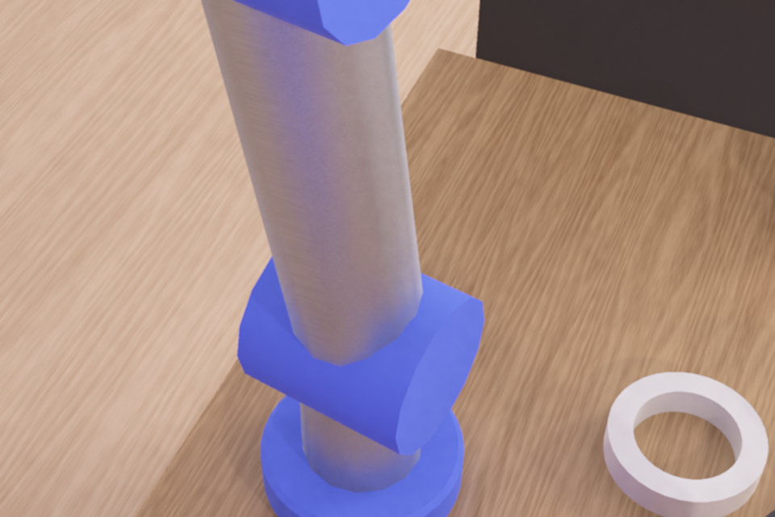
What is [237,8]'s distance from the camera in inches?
21.73

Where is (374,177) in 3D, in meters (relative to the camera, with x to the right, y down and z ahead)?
(-0.006, -0.040, 0.654)

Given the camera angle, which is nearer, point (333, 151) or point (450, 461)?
point (333, 151)

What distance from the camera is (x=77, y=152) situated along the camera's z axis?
2.344 meters

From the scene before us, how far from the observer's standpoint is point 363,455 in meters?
0.862

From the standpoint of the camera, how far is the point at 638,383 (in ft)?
3.190

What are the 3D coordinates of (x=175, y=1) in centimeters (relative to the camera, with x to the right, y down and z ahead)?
(-41.9, -50.8, 265.2)

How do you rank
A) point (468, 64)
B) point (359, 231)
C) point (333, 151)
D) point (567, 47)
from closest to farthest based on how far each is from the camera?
1. point (333, 151)
2. point (359, 231)
3. point (468, 64)
4. point (567, 47)

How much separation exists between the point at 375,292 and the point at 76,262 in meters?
1.515

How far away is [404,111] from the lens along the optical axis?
3.984 ft

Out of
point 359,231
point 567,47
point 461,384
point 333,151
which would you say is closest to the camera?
point 333,151

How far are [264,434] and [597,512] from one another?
0.236m

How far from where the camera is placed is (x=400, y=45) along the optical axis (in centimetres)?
256.3

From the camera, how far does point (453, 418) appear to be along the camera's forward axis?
93.7cm

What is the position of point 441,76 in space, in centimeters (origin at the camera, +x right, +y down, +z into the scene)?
(5.1, -17.0, 124.9)

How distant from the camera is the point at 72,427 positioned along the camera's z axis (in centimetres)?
193.9

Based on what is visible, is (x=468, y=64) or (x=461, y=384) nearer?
(x=461, y=384)

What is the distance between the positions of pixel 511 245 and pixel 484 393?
0.155 metres

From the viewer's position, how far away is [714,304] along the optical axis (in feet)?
3.472

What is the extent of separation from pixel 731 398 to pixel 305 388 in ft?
1.101

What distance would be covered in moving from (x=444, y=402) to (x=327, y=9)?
393mm

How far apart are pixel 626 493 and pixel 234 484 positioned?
27.3 cm

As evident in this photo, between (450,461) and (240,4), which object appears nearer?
(240,4)
